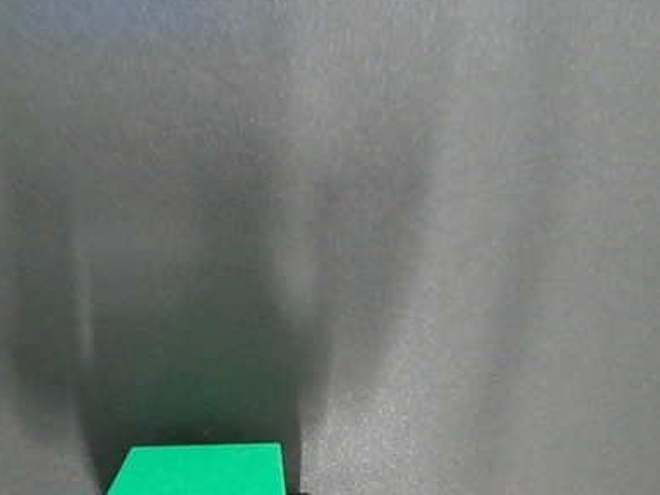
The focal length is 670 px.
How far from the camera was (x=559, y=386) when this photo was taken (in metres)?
0.166

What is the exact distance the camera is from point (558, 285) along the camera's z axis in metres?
0.160

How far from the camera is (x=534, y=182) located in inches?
6.03

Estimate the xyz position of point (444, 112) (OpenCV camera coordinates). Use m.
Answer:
(0.024, -0.028, 0.147)

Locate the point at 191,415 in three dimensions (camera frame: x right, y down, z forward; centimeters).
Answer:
(-3.4, 4.1, 15.7)

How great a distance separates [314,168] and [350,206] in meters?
0.012

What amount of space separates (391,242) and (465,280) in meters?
0.020

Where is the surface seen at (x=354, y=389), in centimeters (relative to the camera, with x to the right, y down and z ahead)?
(0.6, 3.4, 16.0)

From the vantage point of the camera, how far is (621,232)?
6.23 inches

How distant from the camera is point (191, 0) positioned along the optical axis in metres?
0.136

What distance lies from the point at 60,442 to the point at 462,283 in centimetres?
10.4

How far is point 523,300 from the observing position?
0.159m

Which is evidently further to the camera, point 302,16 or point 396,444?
point 396,444

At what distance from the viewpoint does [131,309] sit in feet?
0.489

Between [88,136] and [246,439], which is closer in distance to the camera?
[88,136]

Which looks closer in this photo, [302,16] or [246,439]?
[302,16]

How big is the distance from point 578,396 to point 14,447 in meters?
0.140

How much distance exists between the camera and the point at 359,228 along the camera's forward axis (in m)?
0.151

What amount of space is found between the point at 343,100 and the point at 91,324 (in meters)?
0.076

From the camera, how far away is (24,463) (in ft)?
0.508

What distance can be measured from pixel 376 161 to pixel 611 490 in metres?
0.106
